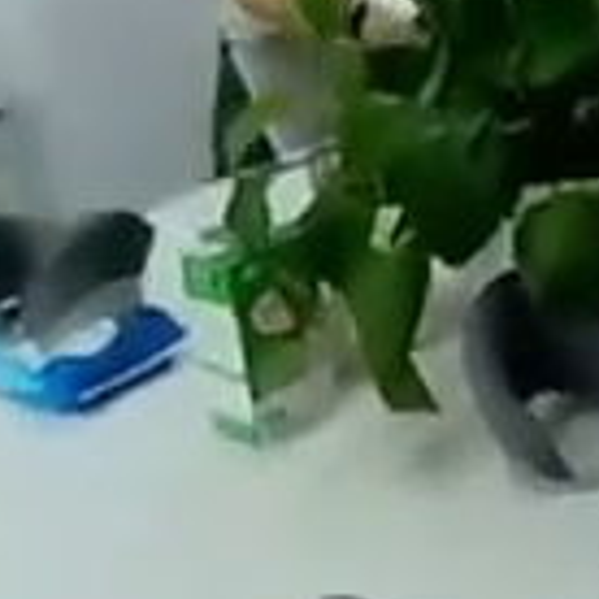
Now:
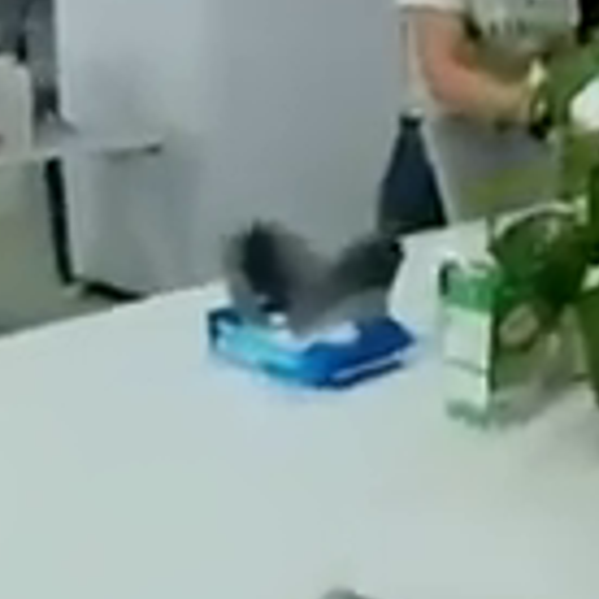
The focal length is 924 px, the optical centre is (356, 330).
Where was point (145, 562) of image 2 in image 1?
out of view
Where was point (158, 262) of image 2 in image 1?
hidden
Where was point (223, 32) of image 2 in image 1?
out of view
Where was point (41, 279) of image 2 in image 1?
out of view
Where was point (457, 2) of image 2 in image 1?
out of view
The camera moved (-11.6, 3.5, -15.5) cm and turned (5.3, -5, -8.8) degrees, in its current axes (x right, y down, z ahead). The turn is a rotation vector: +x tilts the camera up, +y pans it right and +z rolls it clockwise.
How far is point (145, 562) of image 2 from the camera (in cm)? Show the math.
Match in image 1: out of view, so can't triangulate
Depth ≈ 48.3 cm
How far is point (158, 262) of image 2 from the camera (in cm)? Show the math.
Match in image 1: hidden, so can't triangulate
Depth ≈ 337.2 cm
